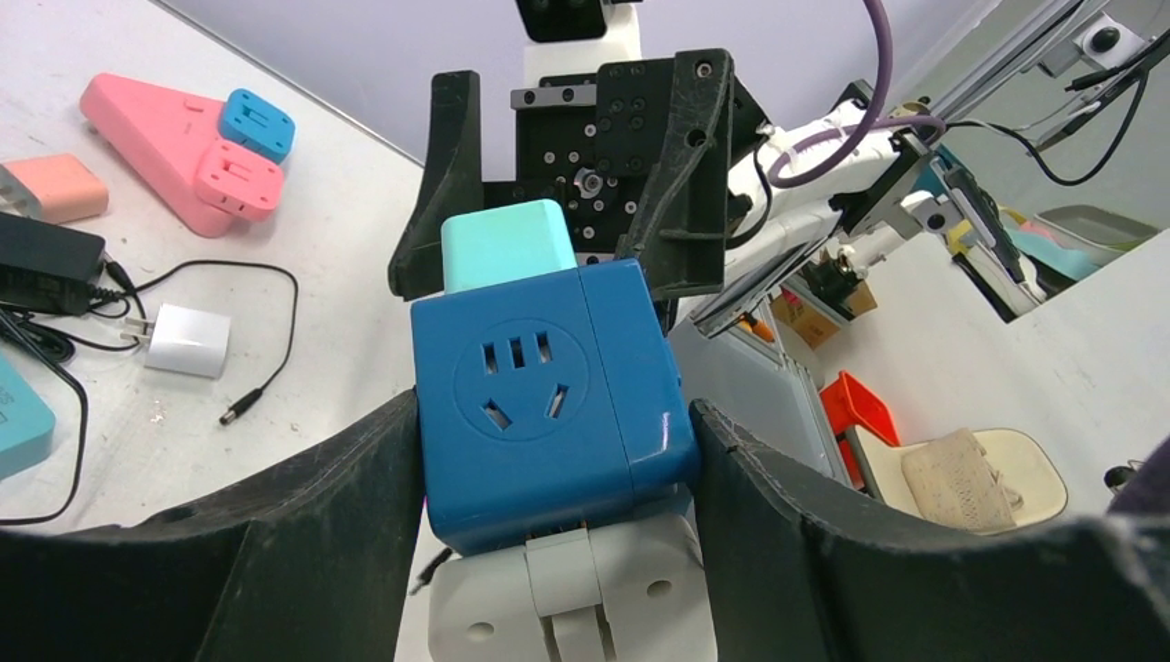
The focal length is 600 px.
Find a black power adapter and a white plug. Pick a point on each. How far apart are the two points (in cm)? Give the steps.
Black power adapter: at (50, 254), depth: about 35.3 cm
White plug: at (184, 334), depth: about 38.6 cm
Offset across the image: about 7.6 cm
Depth offset = 38.6 - 35.3 = 3.3 cm
Distance = sqrt(offset across the image^2 + depth offset^2) = sqrt(7.6^2 + 3.3^2) = 8.3 cm
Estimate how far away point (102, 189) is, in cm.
41.1
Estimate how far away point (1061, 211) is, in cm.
240.5
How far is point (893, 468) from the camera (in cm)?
214.4
